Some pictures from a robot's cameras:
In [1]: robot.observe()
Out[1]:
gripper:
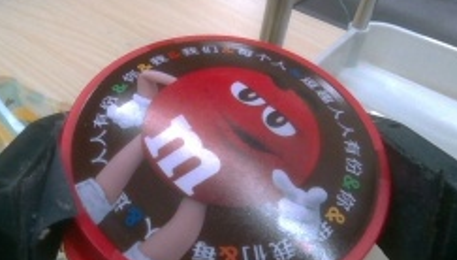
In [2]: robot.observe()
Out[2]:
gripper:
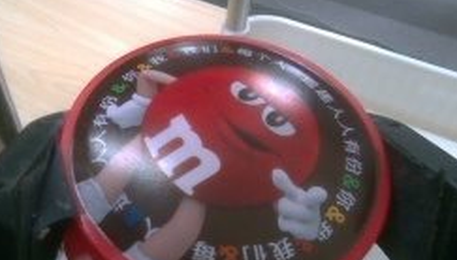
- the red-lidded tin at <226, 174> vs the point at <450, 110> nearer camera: The red-lidded tin at <226, 174>
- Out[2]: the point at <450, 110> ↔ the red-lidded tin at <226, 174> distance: 21.0 centimeters
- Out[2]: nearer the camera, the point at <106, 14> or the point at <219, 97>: The point at <219, 97>
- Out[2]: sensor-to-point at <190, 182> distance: 7.6 centimeters
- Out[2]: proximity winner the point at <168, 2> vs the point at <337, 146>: The point at <337, 146>
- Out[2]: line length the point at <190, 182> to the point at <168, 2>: 35.0 centimeters
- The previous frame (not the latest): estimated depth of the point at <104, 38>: 42.7 centimeters
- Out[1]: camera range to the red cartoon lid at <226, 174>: 7.9 centimeters
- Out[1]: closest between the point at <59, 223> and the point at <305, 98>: The point at <59, 223>
